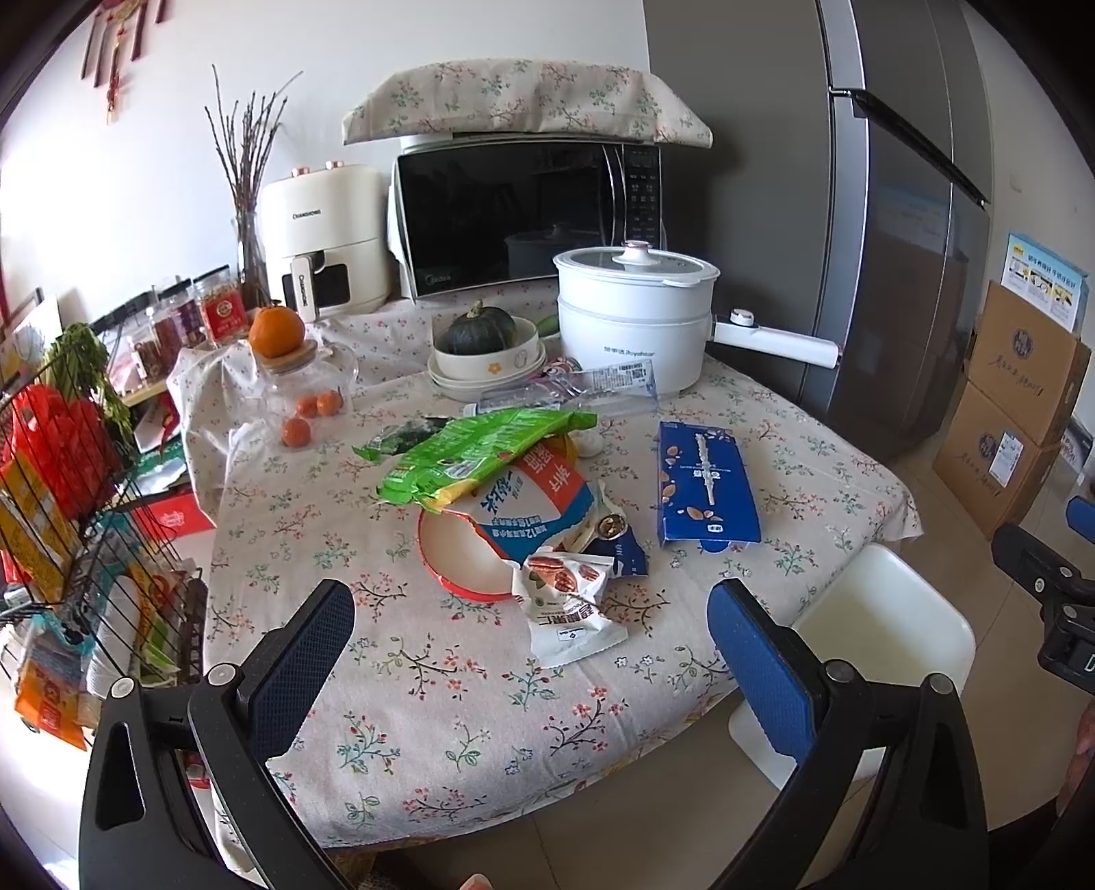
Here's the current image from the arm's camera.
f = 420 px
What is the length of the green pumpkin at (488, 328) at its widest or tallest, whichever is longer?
0.108m end to end.
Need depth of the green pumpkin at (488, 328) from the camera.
It's roughly 0.550m from the lens.
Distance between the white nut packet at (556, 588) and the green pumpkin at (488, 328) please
Best guess: 0.376m.
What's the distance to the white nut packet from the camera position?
The camera is 0.307m from the white nut packet.
